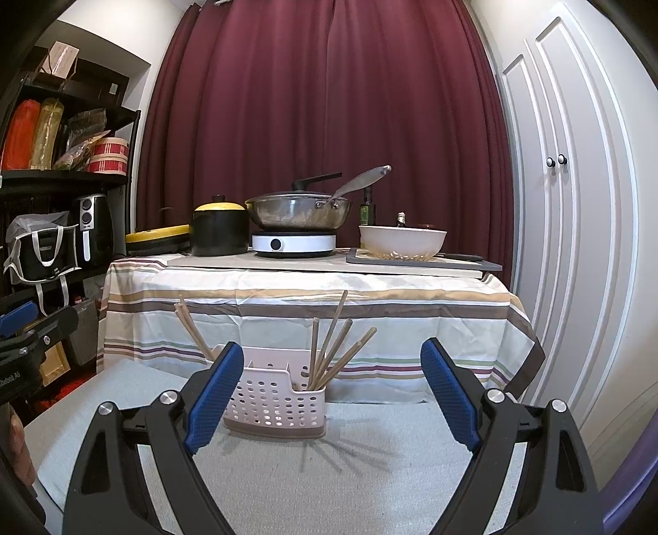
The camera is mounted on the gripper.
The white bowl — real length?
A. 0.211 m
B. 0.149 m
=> A
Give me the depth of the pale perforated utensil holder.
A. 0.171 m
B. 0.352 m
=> B
